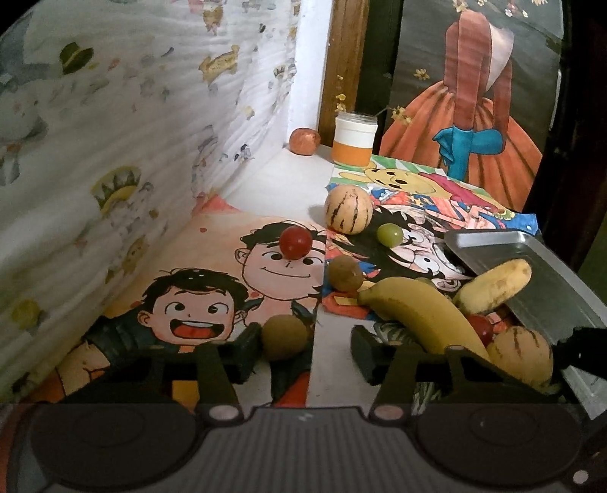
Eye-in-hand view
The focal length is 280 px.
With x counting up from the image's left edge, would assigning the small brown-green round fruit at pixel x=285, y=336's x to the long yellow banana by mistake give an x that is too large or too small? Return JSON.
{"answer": "too small"}
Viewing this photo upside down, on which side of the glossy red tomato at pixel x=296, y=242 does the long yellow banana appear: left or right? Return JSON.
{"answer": "left"}
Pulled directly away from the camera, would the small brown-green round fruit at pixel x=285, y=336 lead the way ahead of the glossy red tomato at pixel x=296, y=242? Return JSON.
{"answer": "no"}
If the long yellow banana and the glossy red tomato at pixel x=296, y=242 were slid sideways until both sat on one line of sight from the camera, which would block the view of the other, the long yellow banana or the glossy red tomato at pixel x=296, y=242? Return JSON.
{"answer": "the long yellow banana"}
